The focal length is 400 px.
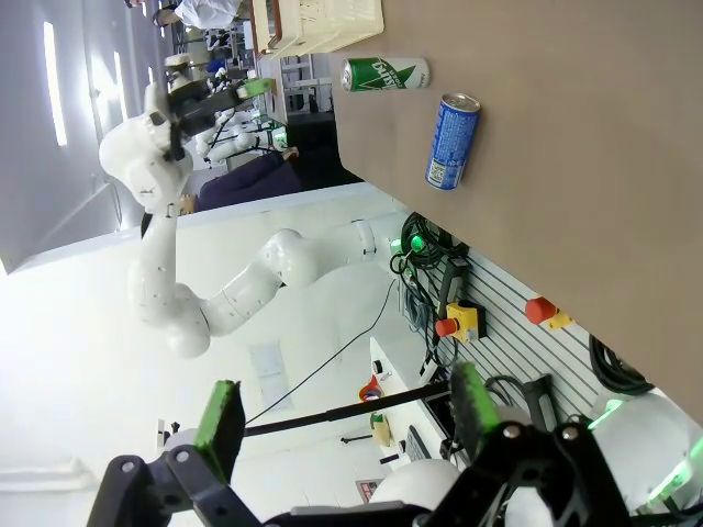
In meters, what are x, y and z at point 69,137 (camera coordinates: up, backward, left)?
(1.123, -2.602, 2.355)

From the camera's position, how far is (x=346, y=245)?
99.1cm

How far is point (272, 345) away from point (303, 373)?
0.987 ft

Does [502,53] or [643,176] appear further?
[502,53]

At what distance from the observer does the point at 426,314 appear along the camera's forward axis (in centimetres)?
106.0

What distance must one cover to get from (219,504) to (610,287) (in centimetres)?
38.5

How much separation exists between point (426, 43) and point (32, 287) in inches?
85.66

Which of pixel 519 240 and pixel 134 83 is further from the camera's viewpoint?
pixel 134 83

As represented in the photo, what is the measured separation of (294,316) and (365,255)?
48.23 inches

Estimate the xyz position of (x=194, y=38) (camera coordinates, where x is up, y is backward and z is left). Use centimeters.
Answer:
(497.8, -700.2, 332.3)

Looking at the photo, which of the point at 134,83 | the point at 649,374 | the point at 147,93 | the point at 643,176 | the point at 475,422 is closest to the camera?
the point at 475,422

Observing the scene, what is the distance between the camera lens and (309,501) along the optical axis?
2322 millimetres

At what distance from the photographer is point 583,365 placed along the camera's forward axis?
549 millimetres

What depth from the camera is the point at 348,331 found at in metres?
2.322

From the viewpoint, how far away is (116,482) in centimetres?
9.6

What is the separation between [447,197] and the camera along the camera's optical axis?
0.615 m

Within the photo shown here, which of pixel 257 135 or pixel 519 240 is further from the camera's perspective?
pixel 257 135

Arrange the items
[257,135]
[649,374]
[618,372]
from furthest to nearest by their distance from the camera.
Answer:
[257,135]
[618,372]
[649,374]

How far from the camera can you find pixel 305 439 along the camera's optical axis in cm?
264.4

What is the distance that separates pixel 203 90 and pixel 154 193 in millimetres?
204

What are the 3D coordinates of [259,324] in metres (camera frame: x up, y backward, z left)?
(-0.288, -2.103, 0.492)

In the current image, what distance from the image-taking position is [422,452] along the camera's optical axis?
1.078 m

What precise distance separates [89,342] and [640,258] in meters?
2.336
